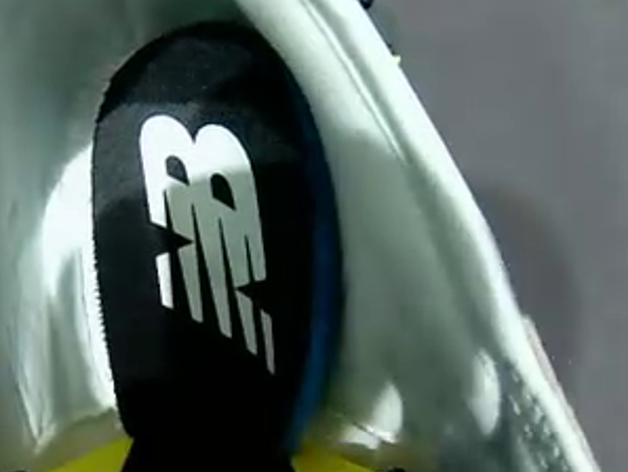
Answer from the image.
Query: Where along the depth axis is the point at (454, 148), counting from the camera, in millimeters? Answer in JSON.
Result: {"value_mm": 155}
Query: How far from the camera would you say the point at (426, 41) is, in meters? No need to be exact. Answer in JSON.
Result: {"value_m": 0.16}
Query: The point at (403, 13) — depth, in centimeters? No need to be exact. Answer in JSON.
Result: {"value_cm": 16}
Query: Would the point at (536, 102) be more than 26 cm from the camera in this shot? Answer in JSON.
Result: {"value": false}
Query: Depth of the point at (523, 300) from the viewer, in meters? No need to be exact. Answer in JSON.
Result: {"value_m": 0.15}
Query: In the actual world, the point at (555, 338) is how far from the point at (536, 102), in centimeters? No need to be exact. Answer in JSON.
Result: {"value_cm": 9}
